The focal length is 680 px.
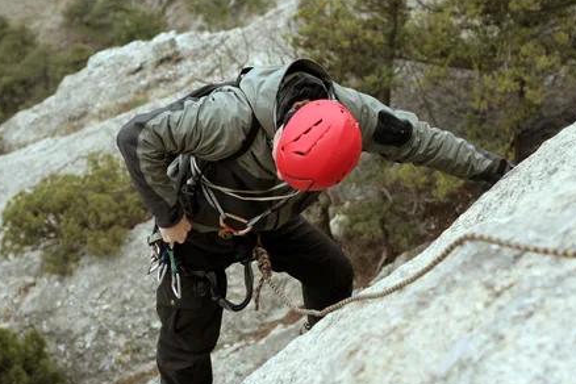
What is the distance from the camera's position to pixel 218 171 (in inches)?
158

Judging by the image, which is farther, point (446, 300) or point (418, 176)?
point (418, 176)

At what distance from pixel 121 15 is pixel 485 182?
101 ft

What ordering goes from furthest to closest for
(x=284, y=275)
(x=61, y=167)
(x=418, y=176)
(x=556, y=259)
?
1. (x=61, y=167)
2. (x=284, y=275)
3. (x=418, y=176)
4. (x=556, y=259)

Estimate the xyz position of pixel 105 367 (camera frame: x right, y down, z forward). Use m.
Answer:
(-2.41, 2.32, 8.84)

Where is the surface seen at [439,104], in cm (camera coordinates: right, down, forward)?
(202, -116, 912)

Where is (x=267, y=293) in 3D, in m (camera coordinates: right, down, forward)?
(-0.27, 1.33, 8.80)

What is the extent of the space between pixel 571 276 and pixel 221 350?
21.7 feet

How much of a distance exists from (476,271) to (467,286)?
69 millimetres

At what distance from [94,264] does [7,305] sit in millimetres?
1508

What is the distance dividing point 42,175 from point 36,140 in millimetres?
4942

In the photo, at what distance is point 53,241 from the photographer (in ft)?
35.0

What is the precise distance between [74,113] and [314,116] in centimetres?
1713

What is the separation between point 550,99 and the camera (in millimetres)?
8429

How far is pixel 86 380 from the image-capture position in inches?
349

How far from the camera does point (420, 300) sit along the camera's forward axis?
247cm

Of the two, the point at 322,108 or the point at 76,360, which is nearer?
the point at 322,108

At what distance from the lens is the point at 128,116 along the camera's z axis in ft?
53.6

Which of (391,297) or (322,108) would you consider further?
(322,108)

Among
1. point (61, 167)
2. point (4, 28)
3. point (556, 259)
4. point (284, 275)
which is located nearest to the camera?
point (556, 259)

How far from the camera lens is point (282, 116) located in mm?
3559

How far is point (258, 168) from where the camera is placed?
3.91 m

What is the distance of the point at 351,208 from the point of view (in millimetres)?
8519
